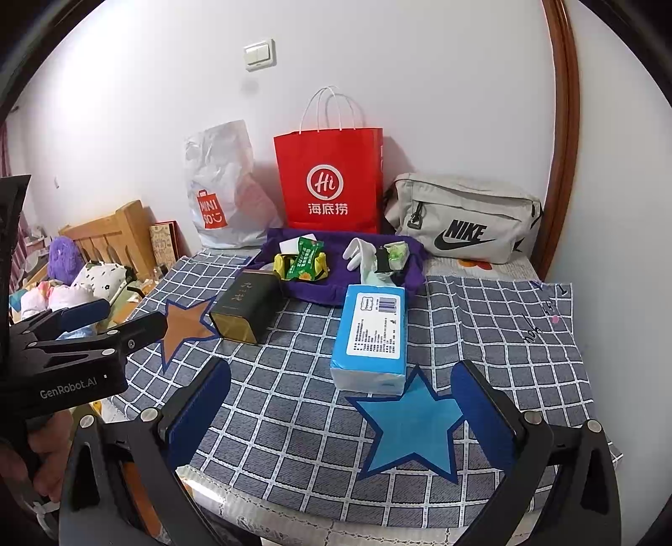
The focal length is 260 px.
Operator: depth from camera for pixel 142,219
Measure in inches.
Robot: About 32 in.
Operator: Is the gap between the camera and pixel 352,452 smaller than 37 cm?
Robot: Yes.
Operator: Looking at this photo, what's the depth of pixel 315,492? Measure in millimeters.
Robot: Estimated at 210 mm.
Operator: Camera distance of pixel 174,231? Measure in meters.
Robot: Close to 0.85 m.
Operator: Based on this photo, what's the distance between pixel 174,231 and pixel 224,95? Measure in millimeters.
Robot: The distance is about 559 mm.
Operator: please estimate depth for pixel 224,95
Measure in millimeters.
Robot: Somewhere near 538 mm.
